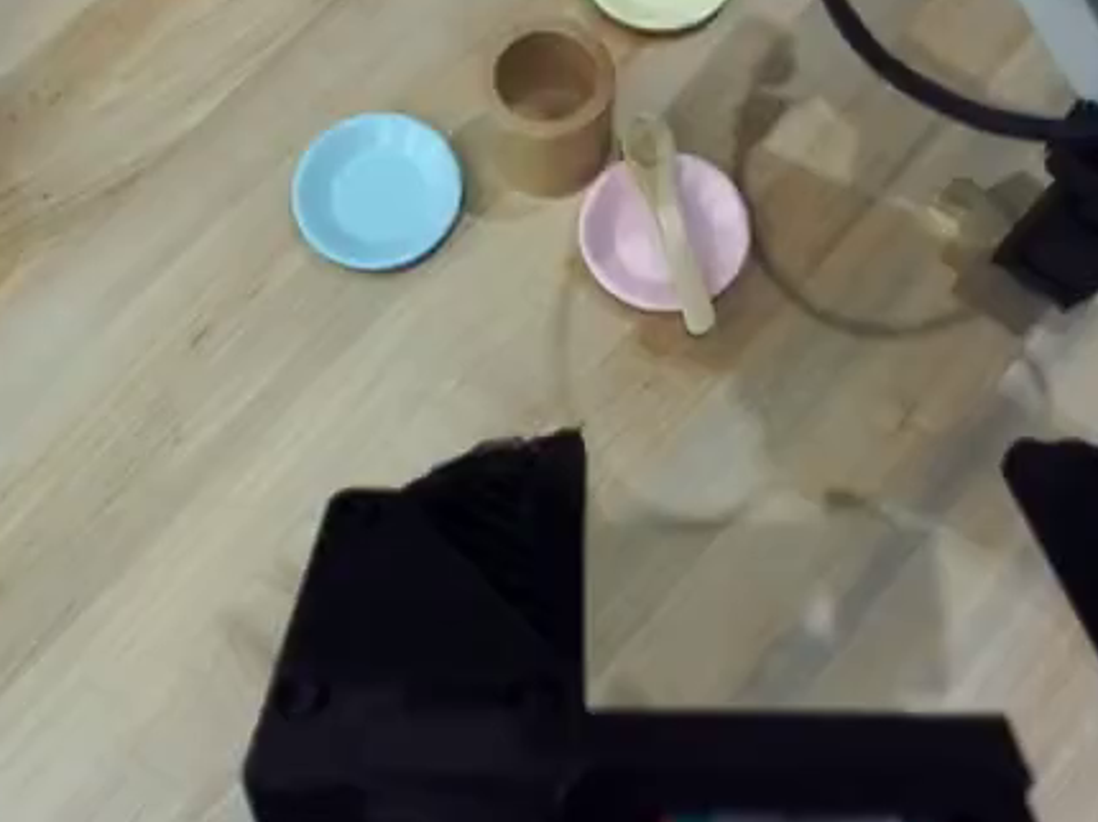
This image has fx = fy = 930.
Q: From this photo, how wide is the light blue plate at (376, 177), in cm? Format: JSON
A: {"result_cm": 7.9}
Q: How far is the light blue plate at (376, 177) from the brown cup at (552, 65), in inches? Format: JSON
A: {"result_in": 3.9}
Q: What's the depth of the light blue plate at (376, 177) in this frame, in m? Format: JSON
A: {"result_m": 0.445}
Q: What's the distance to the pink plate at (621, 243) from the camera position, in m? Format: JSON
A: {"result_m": 0.436}
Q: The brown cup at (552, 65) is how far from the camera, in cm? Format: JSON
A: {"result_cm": 41.8}
